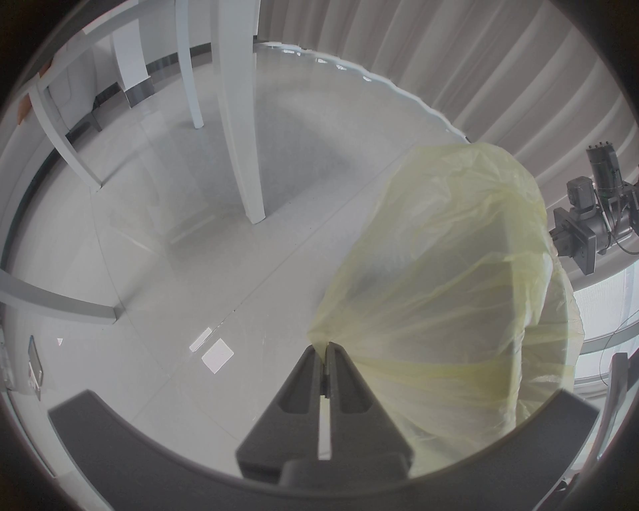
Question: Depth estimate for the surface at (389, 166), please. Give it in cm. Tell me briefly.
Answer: The range from the camera to the surface at (389, 166) is 42.6 cm.

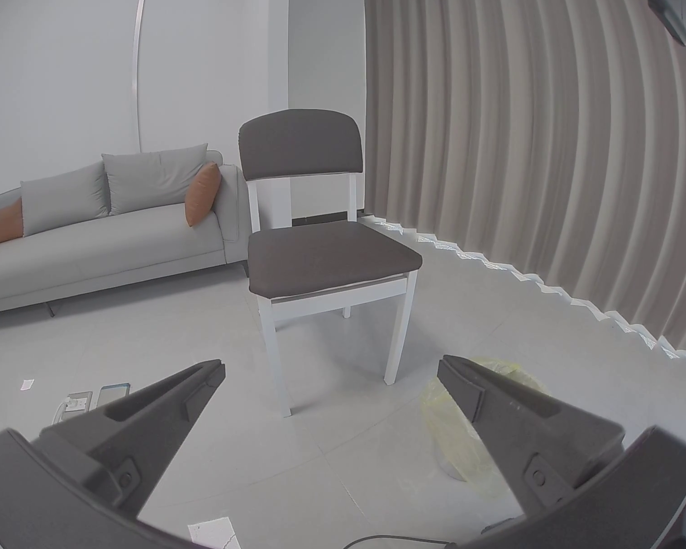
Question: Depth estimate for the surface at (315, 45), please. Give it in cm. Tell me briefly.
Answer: The range from the camera to the surface at (315, 45) is 149.6 cm.

